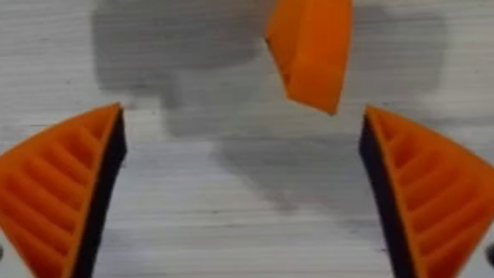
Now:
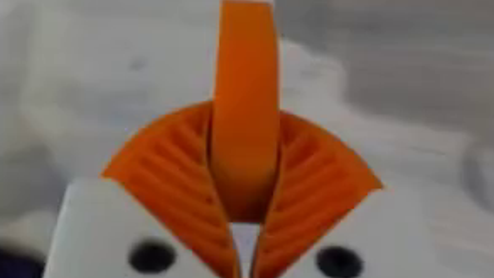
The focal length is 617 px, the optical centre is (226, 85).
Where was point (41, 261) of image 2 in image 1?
out of view
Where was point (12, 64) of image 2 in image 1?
out of view
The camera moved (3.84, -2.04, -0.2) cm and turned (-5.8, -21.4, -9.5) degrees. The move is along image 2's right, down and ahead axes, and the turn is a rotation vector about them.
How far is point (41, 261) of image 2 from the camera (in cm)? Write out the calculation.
Same point in image 1: out of view, so can't triangulate
Depth ≈ 44.6 cm
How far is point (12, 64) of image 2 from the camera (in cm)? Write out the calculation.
Same point in image 1: out of view, so can't triangulate
Depth ≈ 37.1 cm
